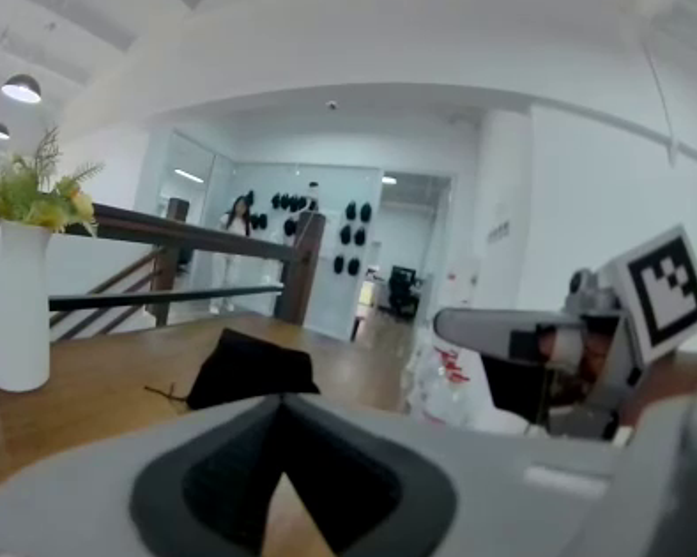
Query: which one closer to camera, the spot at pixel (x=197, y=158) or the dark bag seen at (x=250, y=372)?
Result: Pretty sure it's the dark bag seen at (x=250, y=372).
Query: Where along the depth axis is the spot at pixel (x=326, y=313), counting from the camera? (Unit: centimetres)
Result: Roughly 387.7cm.
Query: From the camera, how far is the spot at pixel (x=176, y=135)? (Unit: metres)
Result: Its depth is about 2.972m.
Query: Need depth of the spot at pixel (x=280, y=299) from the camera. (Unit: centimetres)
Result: 153.8cm, roughly.
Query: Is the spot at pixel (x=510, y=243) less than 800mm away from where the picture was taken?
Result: No.
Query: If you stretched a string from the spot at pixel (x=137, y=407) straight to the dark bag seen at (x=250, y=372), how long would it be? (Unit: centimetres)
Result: Somewhere around 22.2cm.
